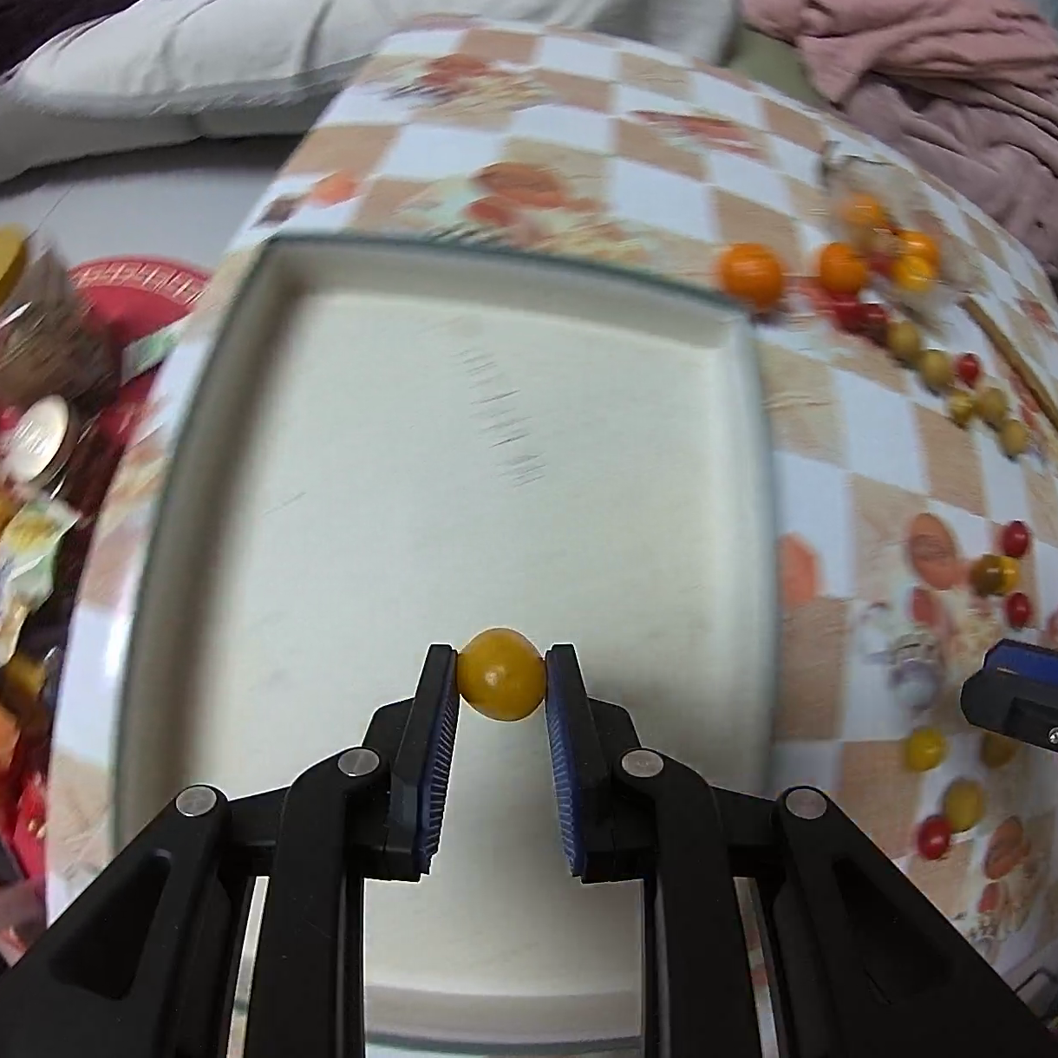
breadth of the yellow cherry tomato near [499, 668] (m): 0.020
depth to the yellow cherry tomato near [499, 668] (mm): 110
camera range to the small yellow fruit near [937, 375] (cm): 23.3
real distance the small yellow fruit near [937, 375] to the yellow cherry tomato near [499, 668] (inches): 12.3
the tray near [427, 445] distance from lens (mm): 200
